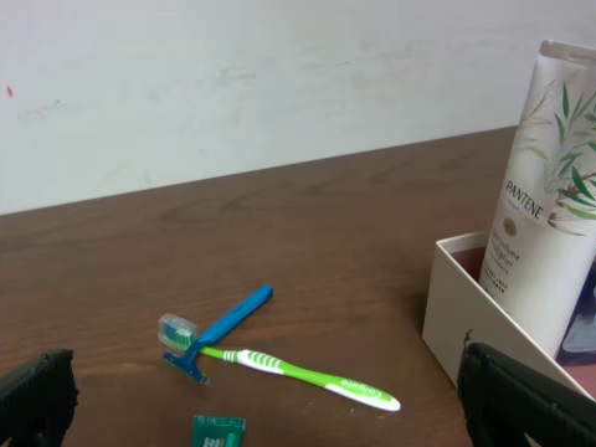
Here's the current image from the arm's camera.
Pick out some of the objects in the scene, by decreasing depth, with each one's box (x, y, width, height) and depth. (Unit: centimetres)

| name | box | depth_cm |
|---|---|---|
| blue razor | [164, 284, 109, 100] | 33.7 |
| green toothbrush | [159, 315, 241, 96] | 31.8 |
| white storage box | [422, 232, 170, 165] | 25.5 |

